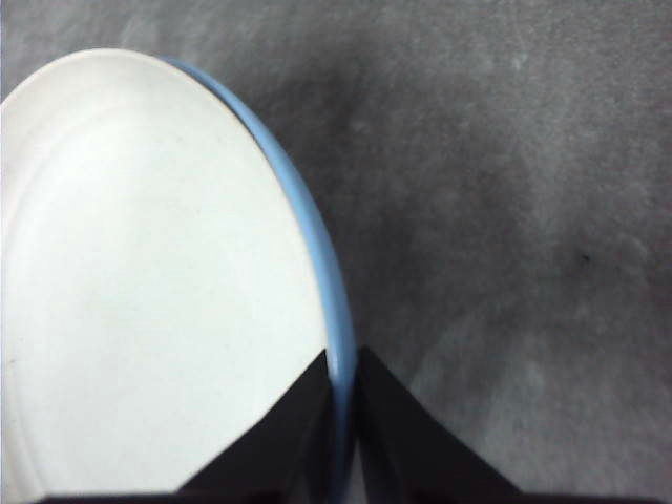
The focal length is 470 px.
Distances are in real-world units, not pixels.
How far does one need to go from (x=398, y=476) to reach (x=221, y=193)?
107 mm

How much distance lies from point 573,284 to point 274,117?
162 millimetres

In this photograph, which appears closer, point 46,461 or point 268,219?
point 268,219

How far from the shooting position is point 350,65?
23.0 cm

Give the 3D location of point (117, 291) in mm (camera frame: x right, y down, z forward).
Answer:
(-85, 15, 179)

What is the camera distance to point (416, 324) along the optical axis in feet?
0.620

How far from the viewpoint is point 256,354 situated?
0.466ft

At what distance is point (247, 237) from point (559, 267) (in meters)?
0.110

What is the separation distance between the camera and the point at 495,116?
0.629 feet

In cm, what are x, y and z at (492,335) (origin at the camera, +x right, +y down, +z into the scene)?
(5.5, 3.1, 17.6)

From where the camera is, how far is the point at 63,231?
0.199 metres

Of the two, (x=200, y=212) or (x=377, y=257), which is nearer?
(x=200, y=212)

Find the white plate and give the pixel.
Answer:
[159,285]

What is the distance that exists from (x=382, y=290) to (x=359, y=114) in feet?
0.276

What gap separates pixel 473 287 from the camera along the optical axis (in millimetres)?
182

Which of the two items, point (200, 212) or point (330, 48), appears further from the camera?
point (330, 48)

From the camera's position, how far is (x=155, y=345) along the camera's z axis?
0.538 ft

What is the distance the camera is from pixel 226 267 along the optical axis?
15.0cm
